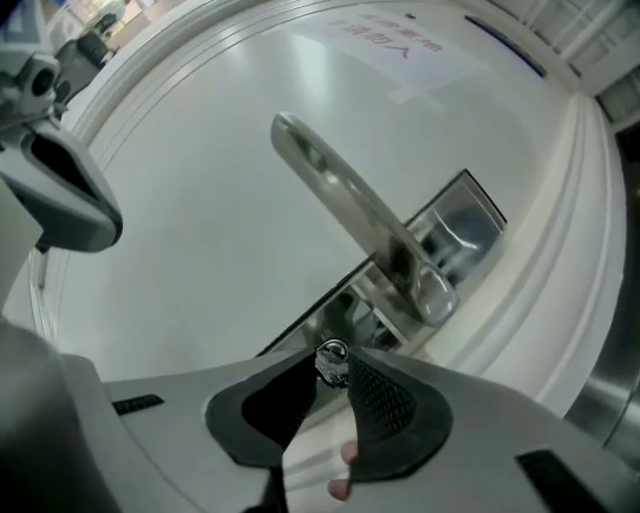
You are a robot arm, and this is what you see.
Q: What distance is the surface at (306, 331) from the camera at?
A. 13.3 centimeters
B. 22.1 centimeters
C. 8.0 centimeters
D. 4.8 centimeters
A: A
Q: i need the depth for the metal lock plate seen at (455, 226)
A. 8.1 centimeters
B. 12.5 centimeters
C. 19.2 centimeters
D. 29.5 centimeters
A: B
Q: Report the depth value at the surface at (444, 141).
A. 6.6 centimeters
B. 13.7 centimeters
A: B
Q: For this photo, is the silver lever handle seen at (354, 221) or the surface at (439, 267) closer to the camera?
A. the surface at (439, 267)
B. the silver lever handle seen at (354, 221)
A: B
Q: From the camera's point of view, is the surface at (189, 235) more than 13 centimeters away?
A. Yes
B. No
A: A
